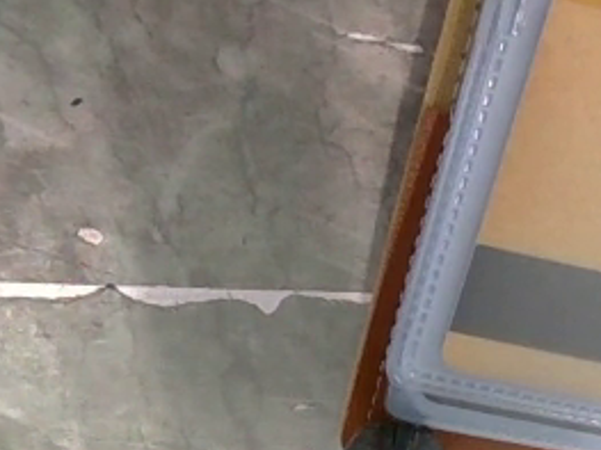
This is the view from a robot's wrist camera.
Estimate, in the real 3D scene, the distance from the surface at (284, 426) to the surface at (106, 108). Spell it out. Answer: two inches
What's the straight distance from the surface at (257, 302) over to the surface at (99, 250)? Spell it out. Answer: one inch
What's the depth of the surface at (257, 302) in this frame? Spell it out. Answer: six inches
